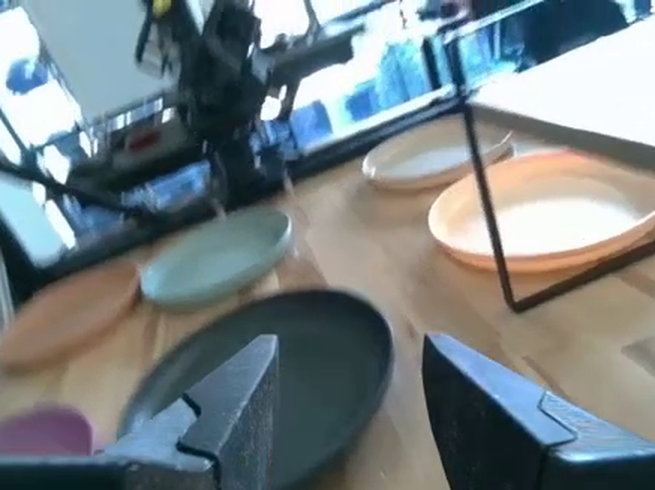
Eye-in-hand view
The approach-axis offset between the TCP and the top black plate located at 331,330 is 23.8 centimeters.
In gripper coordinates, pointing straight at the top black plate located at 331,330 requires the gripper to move down.
